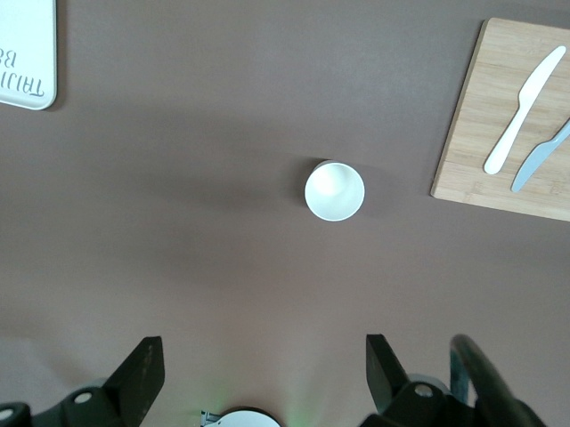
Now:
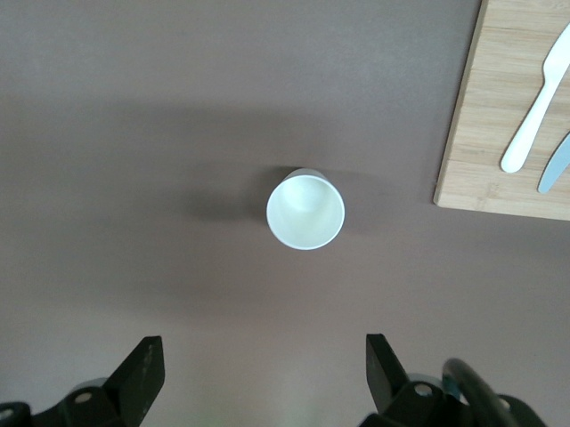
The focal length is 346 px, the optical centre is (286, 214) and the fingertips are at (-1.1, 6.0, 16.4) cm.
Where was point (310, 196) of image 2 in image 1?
[339, 179]
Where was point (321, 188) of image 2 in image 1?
[346, 174]
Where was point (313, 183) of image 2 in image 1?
[340, 171]
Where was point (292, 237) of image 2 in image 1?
[322, 209]
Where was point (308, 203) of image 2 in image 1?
[336, 185]
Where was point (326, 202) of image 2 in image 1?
[350, 185]
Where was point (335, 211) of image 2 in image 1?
[356, 193]
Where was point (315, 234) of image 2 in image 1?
[338, 209]
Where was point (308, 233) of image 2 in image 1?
[334, 208]
